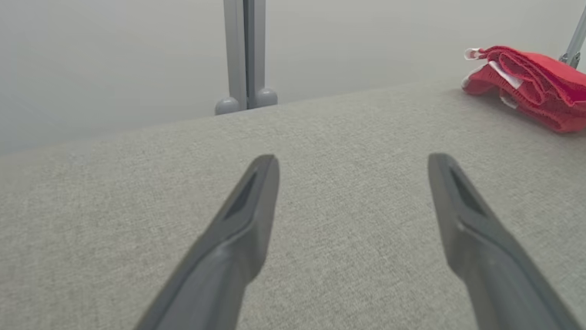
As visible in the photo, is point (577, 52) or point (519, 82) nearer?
point (519, 82)

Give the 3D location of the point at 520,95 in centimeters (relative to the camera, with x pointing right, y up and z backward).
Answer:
(22.1, 6.5, -33.9)

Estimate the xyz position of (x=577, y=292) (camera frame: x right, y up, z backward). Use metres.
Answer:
(0.149, -0.069, -0.188)

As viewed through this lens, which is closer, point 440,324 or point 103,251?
point 440,324

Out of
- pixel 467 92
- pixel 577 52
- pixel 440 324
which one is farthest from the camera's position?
pixel 577 52

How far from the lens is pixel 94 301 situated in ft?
0.64

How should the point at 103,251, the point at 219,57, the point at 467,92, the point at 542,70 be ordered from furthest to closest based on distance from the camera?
the point at 219,57 → the point at 467,92 → the point at 542,70 → the point at 103,251

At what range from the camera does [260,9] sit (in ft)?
1.99

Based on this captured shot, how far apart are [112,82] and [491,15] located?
2.609 feet

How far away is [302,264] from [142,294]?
0.07m

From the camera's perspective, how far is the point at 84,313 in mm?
189

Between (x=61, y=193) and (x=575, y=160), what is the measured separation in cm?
37.8

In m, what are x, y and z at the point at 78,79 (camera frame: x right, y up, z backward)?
(-0.284, 0.115, -0.547)

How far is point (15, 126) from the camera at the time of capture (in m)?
0.55

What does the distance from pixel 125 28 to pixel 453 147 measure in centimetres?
45.7

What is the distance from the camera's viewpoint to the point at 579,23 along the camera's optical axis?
3.103ft

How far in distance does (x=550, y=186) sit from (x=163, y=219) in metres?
0.26

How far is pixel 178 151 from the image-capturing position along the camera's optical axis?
30.5 centimetres

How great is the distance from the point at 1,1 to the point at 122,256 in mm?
420

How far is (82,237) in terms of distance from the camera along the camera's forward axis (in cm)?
22.8

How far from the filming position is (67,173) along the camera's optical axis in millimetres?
284

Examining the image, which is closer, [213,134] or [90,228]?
[90,228]

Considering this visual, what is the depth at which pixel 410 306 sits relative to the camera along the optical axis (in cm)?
18.5
